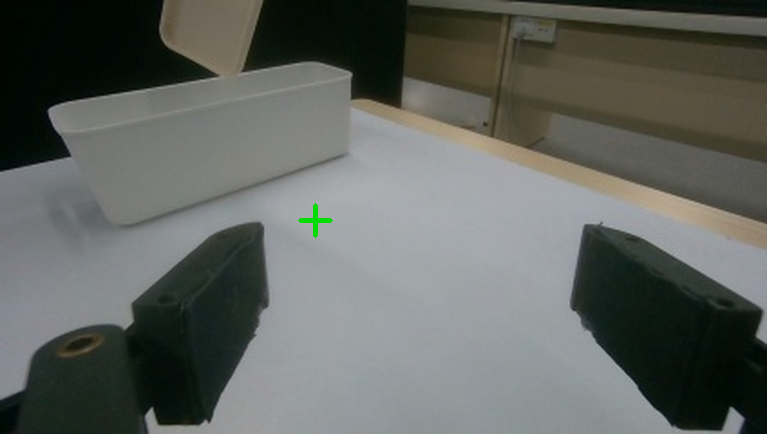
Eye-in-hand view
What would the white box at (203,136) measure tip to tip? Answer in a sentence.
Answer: I make the white box at (203,136) about 25.4 centimeters.
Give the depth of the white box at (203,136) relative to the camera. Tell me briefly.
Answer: Roughly 35.4 centimeters from the viewpoint.
